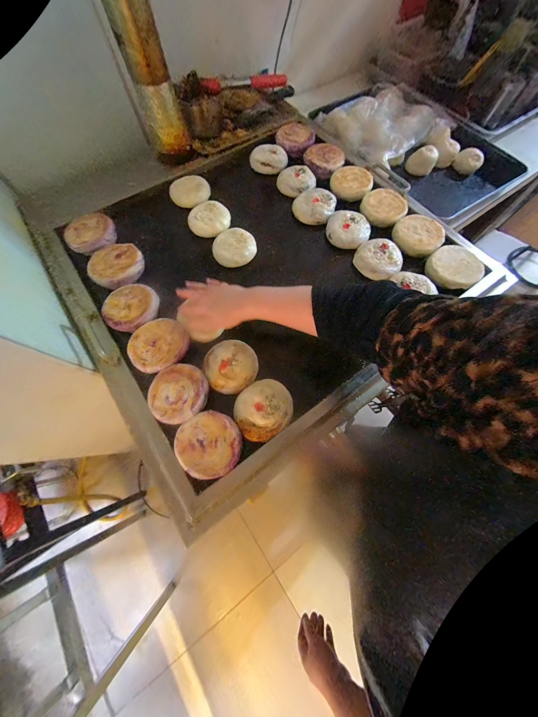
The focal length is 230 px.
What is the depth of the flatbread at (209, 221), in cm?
55.3
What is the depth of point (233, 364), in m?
0.411
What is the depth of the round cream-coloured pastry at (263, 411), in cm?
39.6
